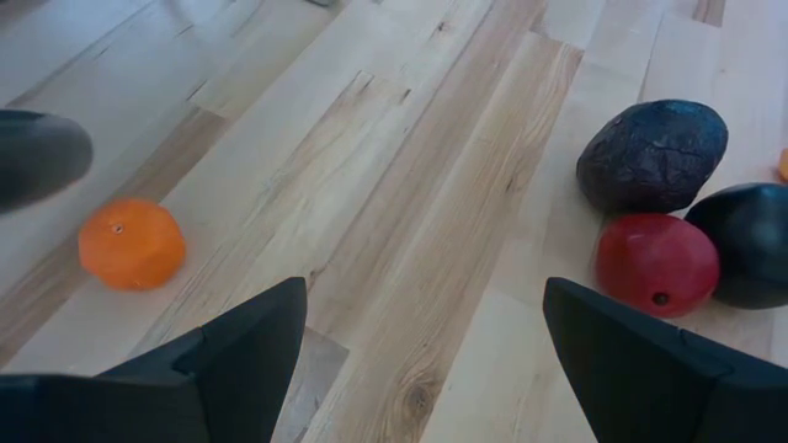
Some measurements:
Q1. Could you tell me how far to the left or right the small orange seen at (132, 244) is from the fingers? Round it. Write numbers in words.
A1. thirteen centimetres to the left

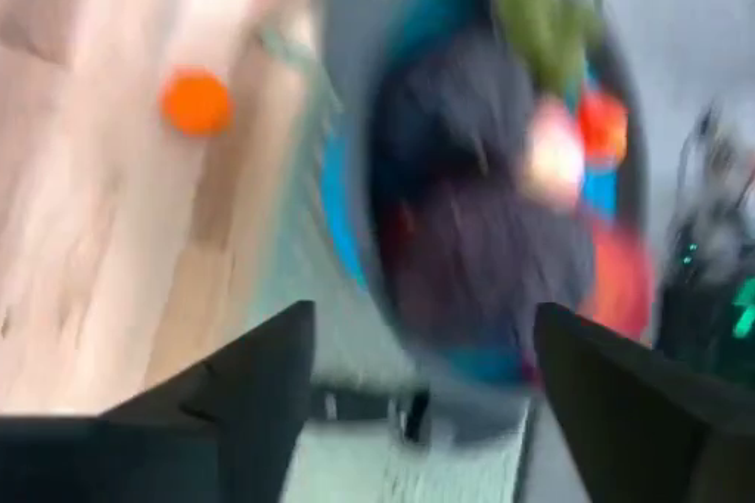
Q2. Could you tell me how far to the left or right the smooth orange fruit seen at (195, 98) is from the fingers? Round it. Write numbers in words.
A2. thirteen centimetres to the left

